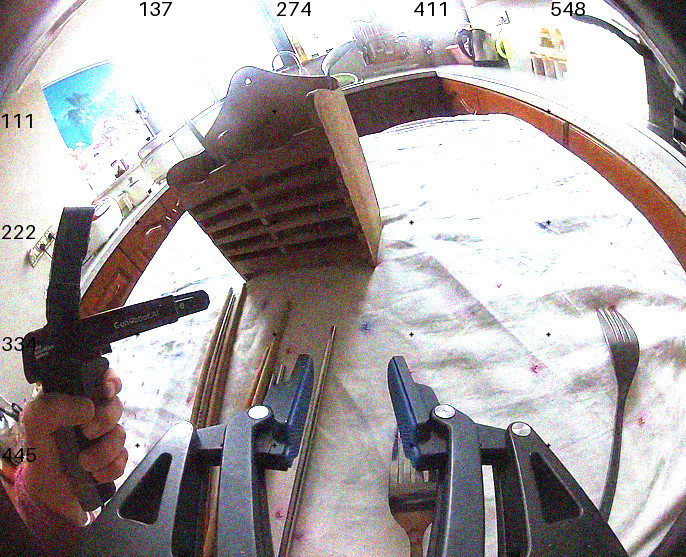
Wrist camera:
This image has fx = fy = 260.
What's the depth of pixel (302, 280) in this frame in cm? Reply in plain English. The camera's distance to pixel (302, 280) comes out to 22.6 cm.
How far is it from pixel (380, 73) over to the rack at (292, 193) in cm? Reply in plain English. Between pixel (380, 73) and the rack at (292, 193), the distance is 159.3 cm.
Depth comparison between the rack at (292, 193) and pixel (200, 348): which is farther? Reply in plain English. Given the rack at (292, 193) and pixel (200, 348), the farther one from the lens is pixel (200, 348).
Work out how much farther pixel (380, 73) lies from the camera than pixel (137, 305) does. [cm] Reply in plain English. Pixel (380, 73) is more remote from the camera than pixel (137, 305) by 102.6 cm.
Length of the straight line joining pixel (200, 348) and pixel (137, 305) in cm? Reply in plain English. Taking depth into account, pixel (200, 348) and pixel (137, 305) are 9.9 cm apart.
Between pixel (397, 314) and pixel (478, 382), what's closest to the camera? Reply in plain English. Looking at pixel (397, 314) and pixel (478, 382), what sits nearer the lens is pixel (478, 382).
